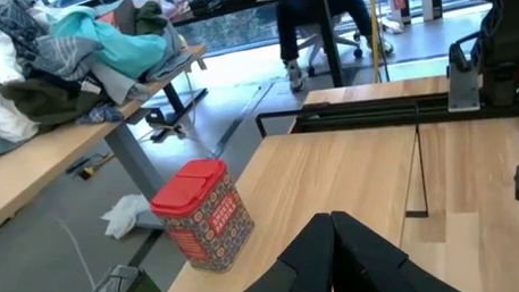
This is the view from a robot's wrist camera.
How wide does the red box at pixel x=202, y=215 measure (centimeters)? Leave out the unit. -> 6.8
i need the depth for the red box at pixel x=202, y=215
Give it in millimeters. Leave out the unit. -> 303
